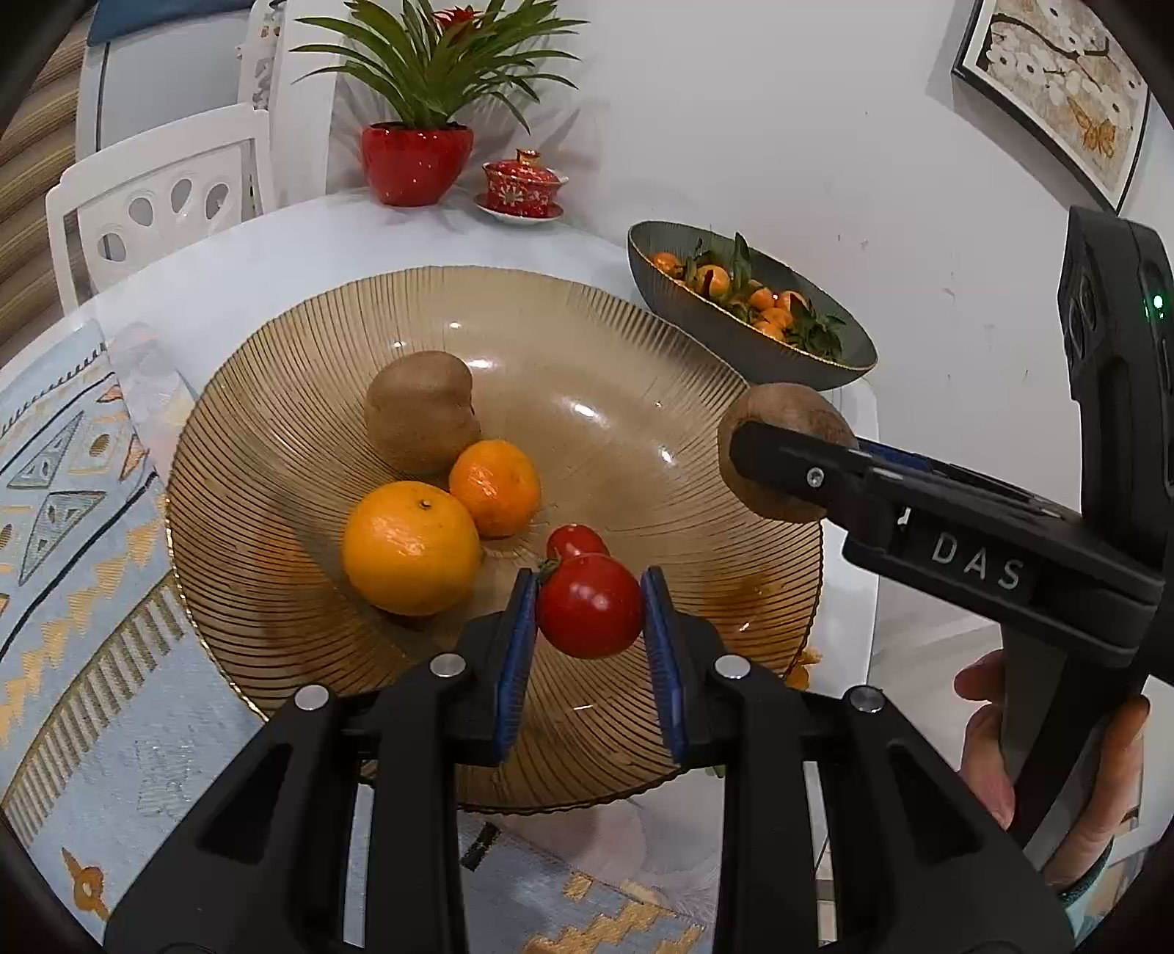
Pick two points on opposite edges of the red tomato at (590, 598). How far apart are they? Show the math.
Physical size ≈ 2.7 cm
Edge pixels: (590, 552), (590, 659)
Size in pixels = 659 − 552 = 107 px
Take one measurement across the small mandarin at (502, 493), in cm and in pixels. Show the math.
Physical size ≈ 4.5 cm
Edge pixels: (470, 446), (526, 528)
Size in pixels = √((526 − 470)² + (528 − 446)²) = 99 px
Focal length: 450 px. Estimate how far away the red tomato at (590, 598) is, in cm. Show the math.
Distance = focal length × physical size ÷ size in pixels = 450 × 2.7 ÷ 107 = 11.4 cm
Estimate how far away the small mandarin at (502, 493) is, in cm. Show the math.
Distance = focal length × physical size ÷ size in pixels = 450 × 4.5 ÷ 99 = 20.5 cm
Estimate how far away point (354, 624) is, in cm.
15.7
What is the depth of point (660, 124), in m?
0.434
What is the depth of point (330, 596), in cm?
16.1
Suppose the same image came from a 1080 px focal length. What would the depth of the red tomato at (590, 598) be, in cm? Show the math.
Distance = focal length × physical size ÷ size in pixels = 1080 × 2.7 ÷ 107 = 27.3 cm
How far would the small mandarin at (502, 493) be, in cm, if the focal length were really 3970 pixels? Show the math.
Distance = focal length × physical size ÷ size in pixels = 3970 × 4.5 ÷ 99 = 180.5 cm
